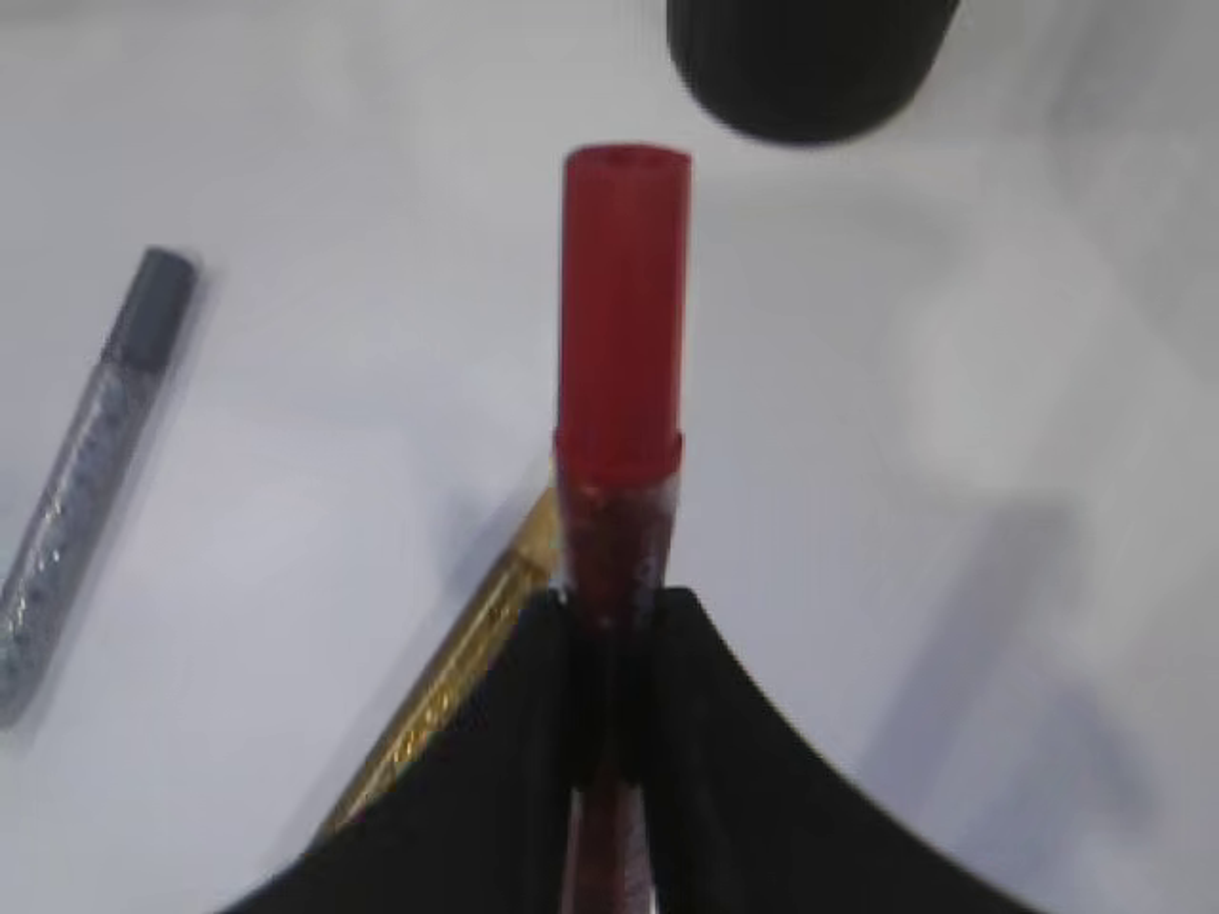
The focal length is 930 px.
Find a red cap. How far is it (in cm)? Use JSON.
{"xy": [629, 191], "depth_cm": 8.5}
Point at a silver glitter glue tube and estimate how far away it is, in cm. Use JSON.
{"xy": [61, 537], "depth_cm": 24.2}
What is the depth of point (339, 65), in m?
0.283
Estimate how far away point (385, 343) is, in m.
0.260
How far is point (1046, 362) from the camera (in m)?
0.247
